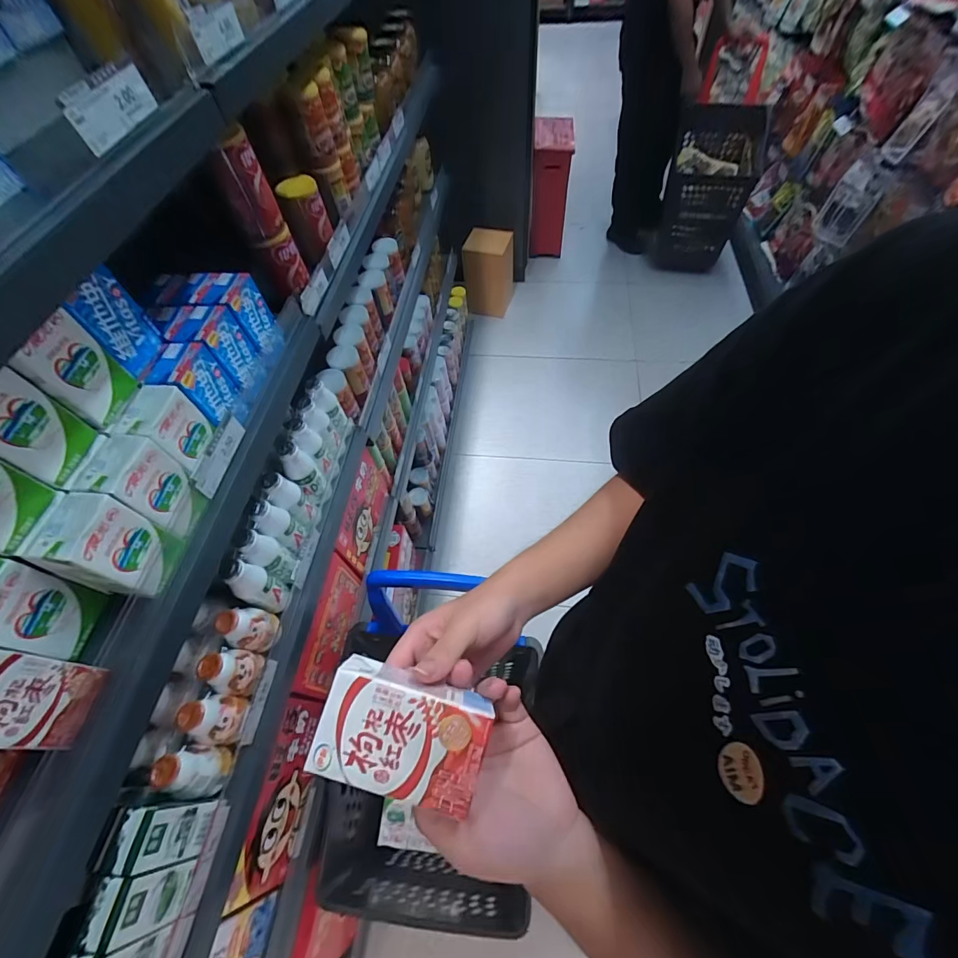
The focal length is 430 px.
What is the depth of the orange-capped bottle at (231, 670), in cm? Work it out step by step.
Edges: (196, 670), (263, 670)
Physical size ≈ 9.2 cm
Apparent size = 263 - 196 = 67 px
Depth = focal length × physical size / apparent size = 430 × 9.2 / 67 = 59.0 cm
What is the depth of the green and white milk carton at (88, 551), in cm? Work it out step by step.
Edges: (42, 517), (166, 579)
Physical size ≈ 13.3 cm
Apparent size = √((166 - 42)² + (579 - 517)²) = 139 px
Depth = focal length × physical size / apparent size = 430 × 13.3 / 139 = 41.1 cm
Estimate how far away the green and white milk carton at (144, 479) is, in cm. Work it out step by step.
Edges: (87, 454), (205, 506)
Physical size ≈ 13.3 cm
Apparent size = √((205 - 87)² + (506 - 454)²) = 129 px
Depth = focal length × physical size / apparent size = 430 × 13.3 / 129 = 44.3 cm
